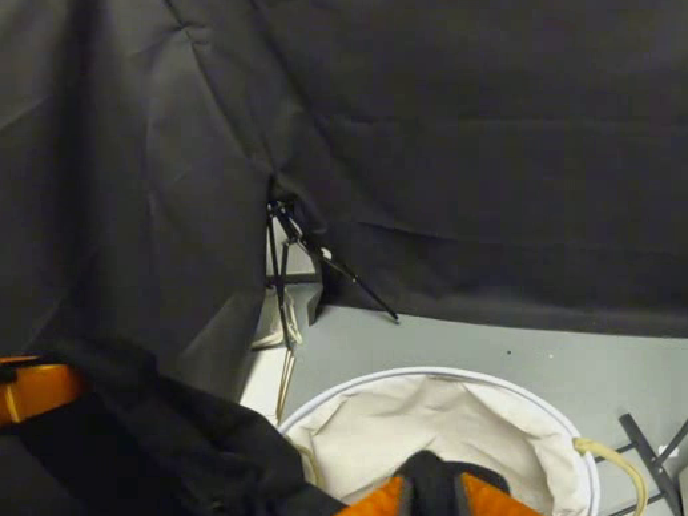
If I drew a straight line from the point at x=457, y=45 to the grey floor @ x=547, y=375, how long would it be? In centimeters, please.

80cm

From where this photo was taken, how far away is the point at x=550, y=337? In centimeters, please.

92cm

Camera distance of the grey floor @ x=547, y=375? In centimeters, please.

84cm

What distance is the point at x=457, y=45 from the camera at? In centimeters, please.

65cm

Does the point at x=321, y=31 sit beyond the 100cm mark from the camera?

no

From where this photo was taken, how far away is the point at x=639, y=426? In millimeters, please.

645mm

